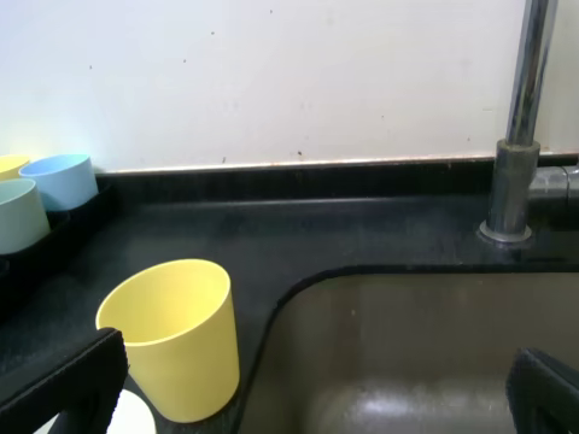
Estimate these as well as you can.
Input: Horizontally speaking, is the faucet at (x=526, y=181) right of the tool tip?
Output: yes
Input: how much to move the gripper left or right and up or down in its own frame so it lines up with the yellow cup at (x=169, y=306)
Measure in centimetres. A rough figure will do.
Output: left 10 cm, then down 10 cm
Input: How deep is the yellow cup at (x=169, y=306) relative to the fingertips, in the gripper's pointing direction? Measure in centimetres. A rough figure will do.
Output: about 14 cm
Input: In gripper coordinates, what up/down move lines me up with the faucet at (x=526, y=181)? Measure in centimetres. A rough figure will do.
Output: down 7 cm
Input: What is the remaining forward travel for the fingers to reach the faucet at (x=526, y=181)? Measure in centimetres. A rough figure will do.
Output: about 28 cm
